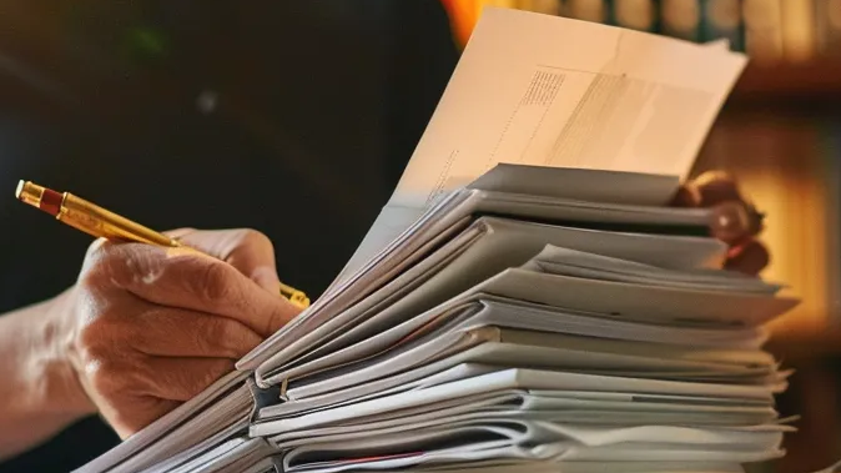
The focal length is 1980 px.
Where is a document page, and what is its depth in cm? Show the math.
Pixel: (559, 109)
Edge pixels: (340, 275), (748, 59)
Span in pixels = √((748 − 340)² + (275 − 59)²) = 462 px
Real span ≈ 18.9 cm
Distance = focal length × real span / span in pixels = 1980 × 18.9 / 462 = 81.0 cm
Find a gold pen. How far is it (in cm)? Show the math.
Pixel: (112, 225)
Edge pixels: (14, 187), (307, 298)
Span in pixels = √((307 − 14)² + (298 − 187)²) = 313 px
Real span ≈ 12.8 cm
Distance = focal length × real span / span in pixels = 1980 × 12.8 / 313 = 81.0 cm
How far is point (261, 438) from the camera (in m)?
0.757
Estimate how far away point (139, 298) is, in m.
0.804
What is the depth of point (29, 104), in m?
1.155
